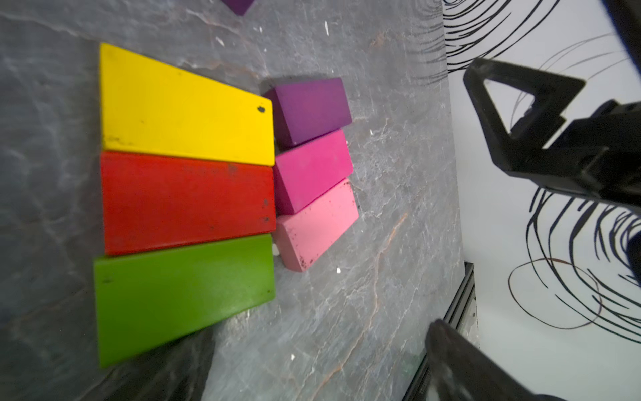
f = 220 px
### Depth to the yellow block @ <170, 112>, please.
~7.8 centimeters.

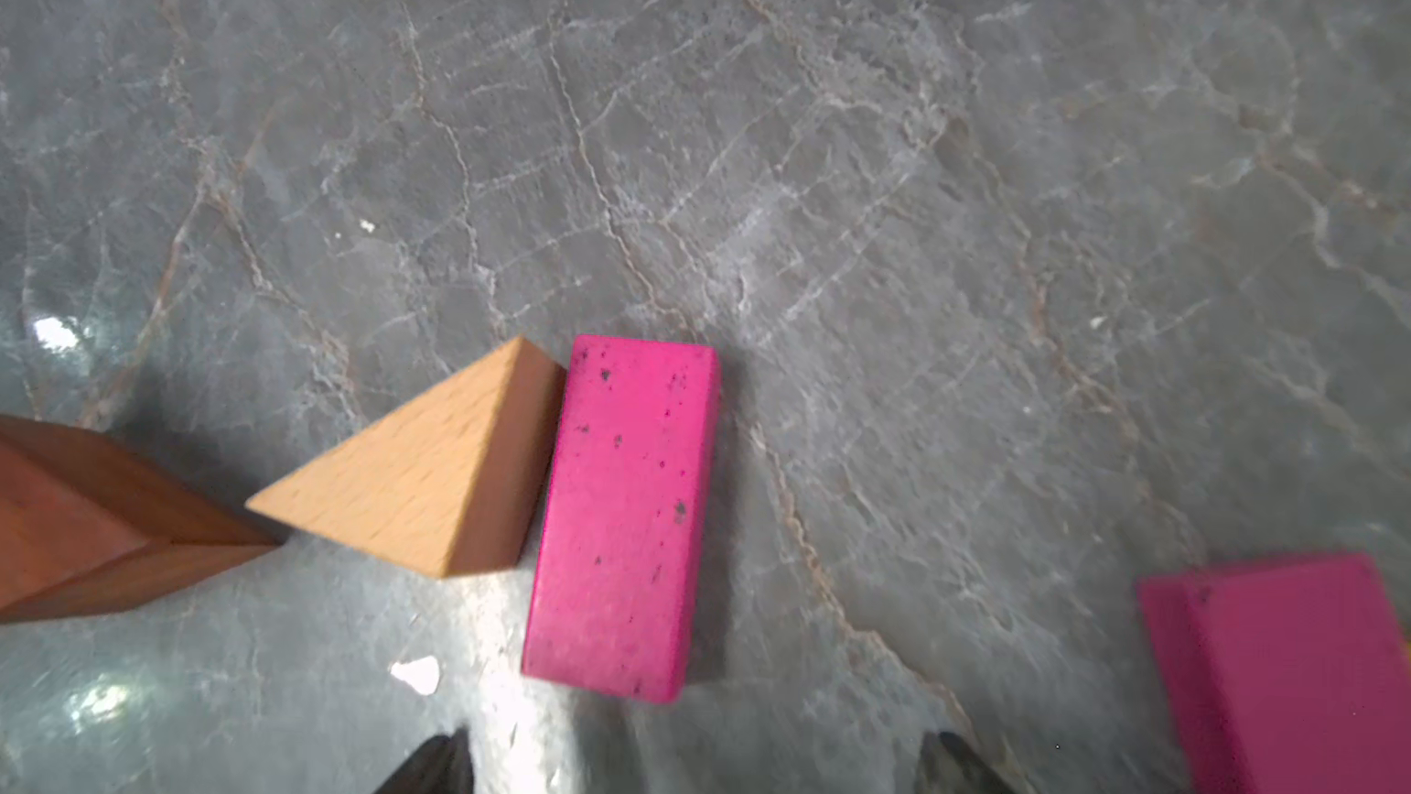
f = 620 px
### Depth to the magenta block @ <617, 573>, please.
~11.1 centimeters.

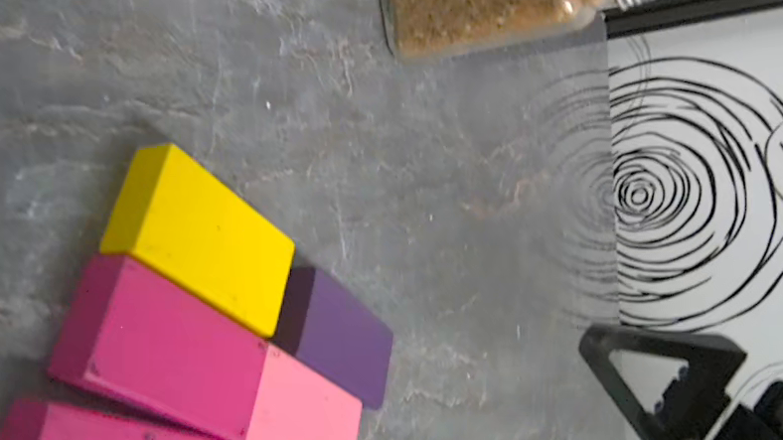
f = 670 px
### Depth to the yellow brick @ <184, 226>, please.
~17.9 centimeters.

